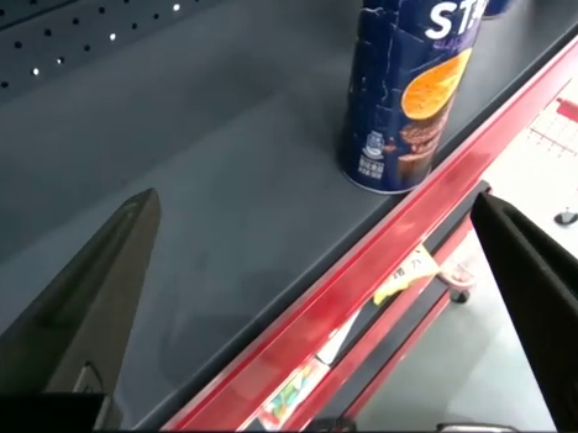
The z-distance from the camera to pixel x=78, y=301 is 8.1 cm.
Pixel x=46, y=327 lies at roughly 7.5 cm from the camera.
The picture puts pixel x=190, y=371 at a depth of 20.7 cm.
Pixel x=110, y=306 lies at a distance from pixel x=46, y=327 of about 1.6 cm.
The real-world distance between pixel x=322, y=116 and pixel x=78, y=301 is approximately 27.1 cm.
